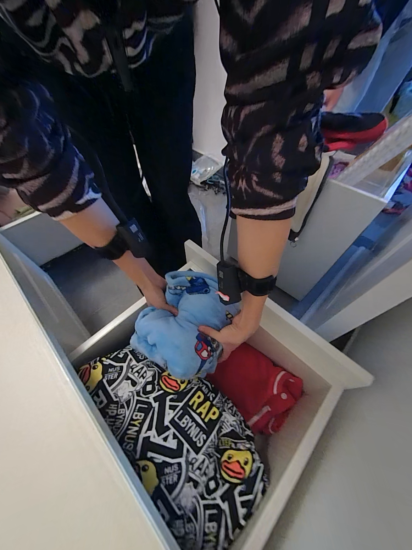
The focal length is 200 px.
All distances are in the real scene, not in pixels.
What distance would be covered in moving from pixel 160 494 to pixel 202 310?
0.302m

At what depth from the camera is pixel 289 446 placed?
37.7cm

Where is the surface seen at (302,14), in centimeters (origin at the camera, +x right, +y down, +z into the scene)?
(6.1, -16.3, 12.5)

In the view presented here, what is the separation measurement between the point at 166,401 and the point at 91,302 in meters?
0.635

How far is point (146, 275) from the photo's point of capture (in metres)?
0.422

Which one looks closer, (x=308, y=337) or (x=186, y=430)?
(x=186, y=430)

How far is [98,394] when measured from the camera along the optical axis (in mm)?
384

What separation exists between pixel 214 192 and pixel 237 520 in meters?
1.335

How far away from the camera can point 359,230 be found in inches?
20.82

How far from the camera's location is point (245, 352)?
57.2 cm

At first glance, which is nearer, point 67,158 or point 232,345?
point 67,158

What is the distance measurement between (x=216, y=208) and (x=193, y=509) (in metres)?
1.258

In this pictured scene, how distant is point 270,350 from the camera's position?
1.703ft

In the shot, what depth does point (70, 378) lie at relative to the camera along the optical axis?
12.77 inches

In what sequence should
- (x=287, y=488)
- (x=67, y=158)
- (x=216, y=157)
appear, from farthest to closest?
(x=216, y=157) → (x=287, y=488) → (x=67, y=158)

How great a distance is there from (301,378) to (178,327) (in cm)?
32.5

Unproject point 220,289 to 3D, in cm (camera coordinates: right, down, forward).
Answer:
(2.3, 2.3, 33.3)

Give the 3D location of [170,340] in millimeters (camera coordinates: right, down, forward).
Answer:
(-65, 121, 367)

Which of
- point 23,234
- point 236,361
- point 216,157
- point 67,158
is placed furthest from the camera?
point 216,157

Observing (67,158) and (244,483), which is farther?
(244,483)

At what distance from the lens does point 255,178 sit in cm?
21.3

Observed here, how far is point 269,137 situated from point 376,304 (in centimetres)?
45.3

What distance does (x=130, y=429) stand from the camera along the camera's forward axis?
0.357 meters
